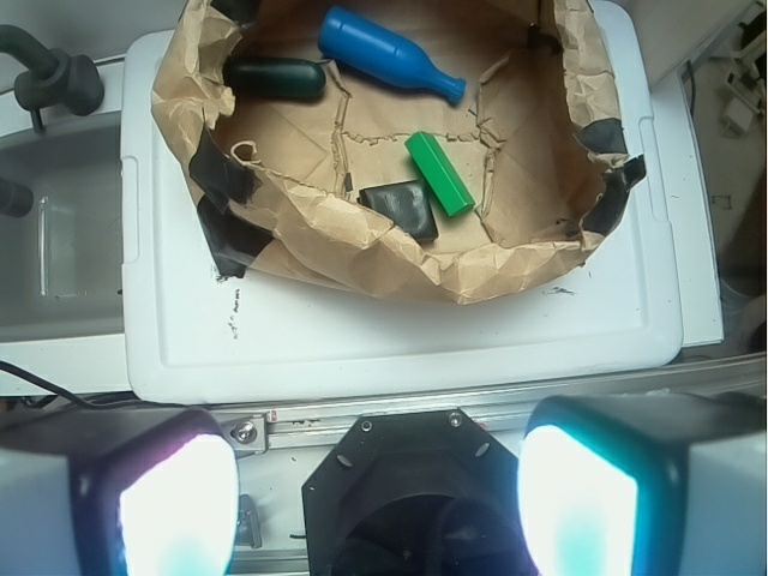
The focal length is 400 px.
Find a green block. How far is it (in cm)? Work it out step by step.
Location: (438, 173)
Edges: (414, 133), (463, 211)
Size in the image = sqrt((463 - 414)^2 + (211 - 133)^2) = 92 px
Real size ≈ 6.4 cm
Distance = focal length * real size / size in the image = 400 * 6.4 / 92 = 27.8 cm
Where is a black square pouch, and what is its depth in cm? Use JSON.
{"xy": [403, 208], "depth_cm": 26.8}
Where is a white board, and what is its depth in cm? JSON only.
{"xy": [360, 336], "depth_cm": 28.8}
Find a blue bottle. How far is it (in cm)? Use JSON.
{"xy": [389, 54], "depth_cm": 27.5}
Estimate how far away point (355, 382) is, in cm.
28.6
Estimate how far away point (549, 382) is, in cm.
28.4
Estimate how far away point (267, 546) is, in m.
0.279
